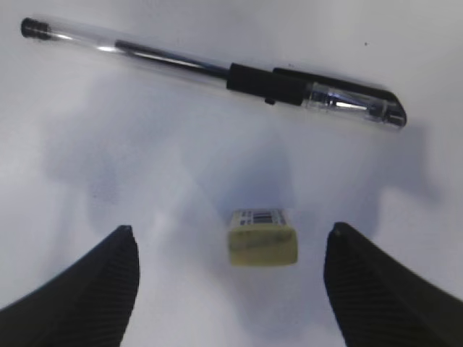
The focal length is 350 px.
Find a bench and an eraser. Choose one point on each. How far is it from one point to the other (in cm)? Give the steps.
Bench: pixel (145, 160), depth: about 14.9 cm
Eraser: pixel (264, 237), depth: about 11.4 cm
Difference in the image plane: about 5.3 cm
Depth difference = 14.9 - 11.4 = 3.5 cm
Total distance = sqrt(difference in the image plane^2 + depth difference^2) = sqrt(5.3^2 + 3.5^2) = 6.4 cm
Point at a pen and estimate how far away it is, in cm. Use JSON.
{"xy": [218, 70], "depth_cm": 14.1}
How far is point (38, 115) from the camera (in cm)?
15.2
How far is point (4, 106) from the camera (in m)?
0.15
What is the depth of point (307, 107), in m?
0.14
